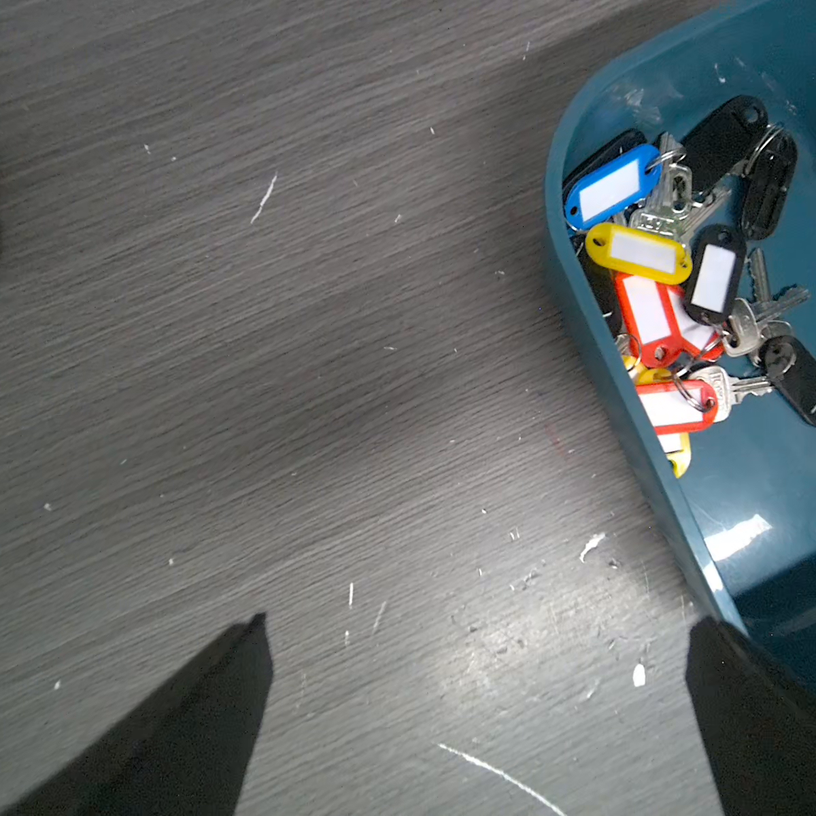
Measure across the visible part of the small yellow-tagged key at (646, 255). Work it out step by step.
Physical span ≈ 4.9 cm
Endpoints: (586, 239), (691, 267)
Span in the image = √((691 − 586)² + (267 − 239)²) = 109 px
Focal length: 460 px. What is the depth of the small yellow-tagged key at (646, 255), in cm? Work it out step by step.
Distance from the camera = focal length × physical span ÷ span in the image = 460 × 4.9 ÷ 109 = 20.7 cm
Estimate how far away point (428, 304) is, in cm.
21.3
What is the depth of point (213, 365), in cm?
20.7
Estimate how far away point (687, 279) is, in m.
0.209
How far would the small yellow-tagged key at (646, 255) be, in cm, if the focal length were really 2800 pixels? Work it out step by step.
Distance from the camera = focal length × physical span ÷ span in the image = 2800 × 4.9 ÷ 109 = 125.9 cm
